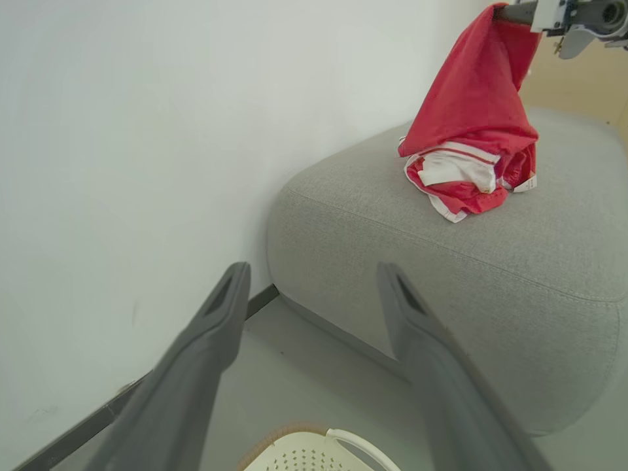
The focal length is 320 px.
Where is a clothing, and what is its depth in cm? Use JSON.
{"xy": [467, 148], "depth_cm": 44.1}
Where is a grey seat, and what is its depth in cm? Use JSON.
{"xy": [525, 272], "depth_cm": 37.9}
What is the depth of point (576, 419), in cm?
40.3
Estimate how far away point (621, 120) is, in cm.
148.1
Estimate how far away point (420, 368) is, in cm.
7.4
